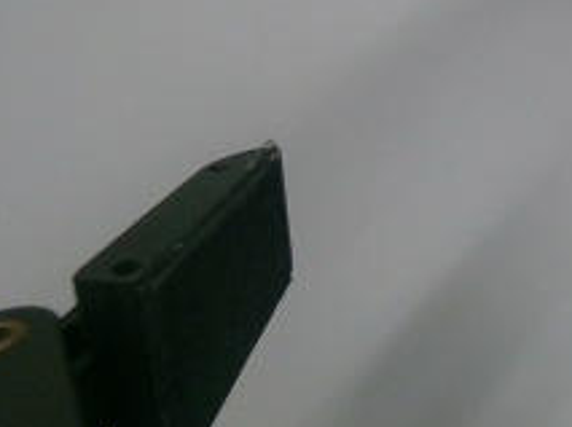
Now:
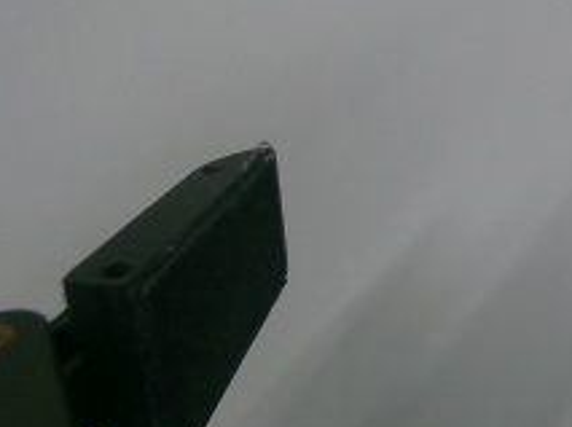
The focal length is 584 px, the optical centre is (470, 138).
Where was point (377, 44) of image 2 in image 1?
[424, 188]
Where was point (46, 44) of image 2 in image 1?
[94, 181]
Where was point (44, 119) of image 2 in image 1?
hidden
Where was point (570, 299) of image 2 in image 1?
out of view
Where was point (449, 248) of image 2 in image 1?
[505, 423]
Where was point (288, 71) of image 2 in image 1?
[337, 217]
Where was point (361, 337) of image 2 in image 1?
out of view
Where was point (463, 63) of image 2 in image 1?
[511, 211]
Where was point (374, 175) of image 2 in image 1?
[427, 339]
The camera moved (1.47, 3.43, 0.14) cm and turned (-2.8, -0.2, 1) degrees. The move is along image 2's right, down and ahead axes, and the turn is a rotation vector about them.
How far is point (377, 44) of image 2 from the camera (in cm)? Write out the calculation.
Same point in image 1: (424, 188)
Lens distortion: small
Without the rotation = (424, 188) rotated by (2.8, 0.2, -1) degrees = (427, 160)
Disparity in y = 160 − 44 = 116 px
Pixels from centre = 160 − 138 = 22 px
Depth = (focal length × move down − pixels from centre × move ahead) / disparity = (584 × 3.43 − 22 × 0.14) / 116 = (2003.12 − 3.08) / 116 = 2000.04 / 116 = 17.2 cm
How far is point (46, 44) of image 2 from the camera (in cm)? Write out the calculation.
Same point in image 1: (94, 181)
Lens distortion: small
Without the rotation = (94, 181) rotated by (2.8, 0.2, -1) degrees = (98, 159)
Disparity in y = 159 − 44 = 115 px
Pixels from centre = 159 − 138 = 21 px
Depth = (focal length × move down − pixels from centre × move ahead) / disparity = (584 × 3.43 − 21 × 0.14) / 115 = (2003.12 − 2.94) / 115 = 2000.18 / 115 = 17.4 cm
